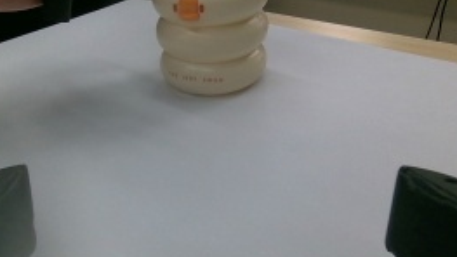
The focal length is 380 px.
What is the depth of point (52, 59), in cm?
46.6
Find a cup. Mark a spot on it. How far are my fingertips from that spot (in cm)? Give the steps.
Where the fingertips would meet: pixel (206, 175), depth ≈ 11.2 cm
Cup: pixel (211, 25), depth ≈ 30.3 cm
Ahead = object depth - fingertip depth = 30.3 - 11.2 = 19.1 cm
Right of the fingertips ≈ 1.9 cm
Down from the fingertips ≈ -11.0 cm
Distance = √(ahead² + right² + down²) = √(19.1² + 1.9² + (-11.0)²) = 22.1 cm
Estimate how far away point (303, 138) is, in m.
0.280
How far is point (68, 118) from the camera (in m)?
0.341
